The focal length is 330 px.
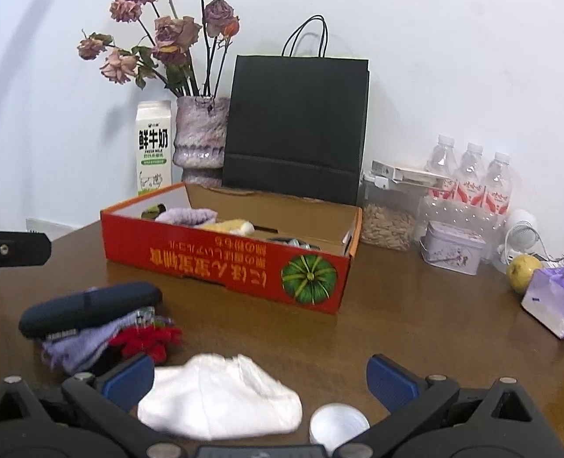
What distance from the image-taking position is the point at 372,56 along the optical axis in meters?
0.583

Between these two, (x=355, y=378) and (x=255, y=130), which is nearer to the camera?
(x=355, y=378)

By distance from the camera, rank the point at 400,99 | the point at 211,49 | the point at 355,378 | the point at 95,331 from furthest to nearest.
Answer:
the point at 400,99
the point at 211,49
the point at 355,378
the point at 95,331

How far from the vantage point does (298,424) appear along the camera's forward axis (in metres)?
0.194

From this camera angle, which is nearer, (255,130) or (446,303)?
(446,303)

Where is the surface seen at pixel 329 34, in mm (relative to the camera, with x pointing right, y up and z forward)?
(104, 413, 595)

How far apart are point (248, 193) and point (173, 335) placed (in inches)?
14.28

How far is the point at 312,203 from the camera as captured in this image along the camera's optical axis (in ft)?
1.792

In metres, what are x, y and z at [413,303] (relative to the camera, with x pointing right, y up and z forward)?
(0.171, -0.091, 0.390)

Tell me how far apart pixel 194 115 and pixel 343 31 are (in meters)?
0.351

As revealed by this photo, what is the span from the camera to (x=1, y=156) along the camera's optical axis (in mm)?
1018

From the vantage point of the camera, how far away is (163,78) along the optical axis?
1.925ft

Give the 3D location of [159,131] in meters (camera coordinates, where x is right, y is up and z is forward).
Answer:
(-0.238, 0.201, 0.599)

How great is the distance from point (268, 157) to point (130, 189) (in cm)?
47.1

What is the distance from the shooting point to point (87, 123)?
834 millimetres

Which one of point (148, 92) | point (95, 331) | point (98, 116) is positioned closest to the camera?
point (95, 331)

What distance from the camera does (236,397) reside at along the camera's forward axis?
0.673ft

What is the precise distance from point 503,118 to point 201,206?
63.8 centimetres

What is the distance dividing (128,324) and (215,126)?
18.68 inches

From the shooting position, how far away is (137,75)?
0.545 m

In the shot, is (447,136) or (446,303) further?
(447,136)

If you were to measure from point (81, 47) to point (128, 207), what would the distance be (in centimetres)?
43.7

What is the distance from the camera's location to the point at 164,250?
0.378 metres
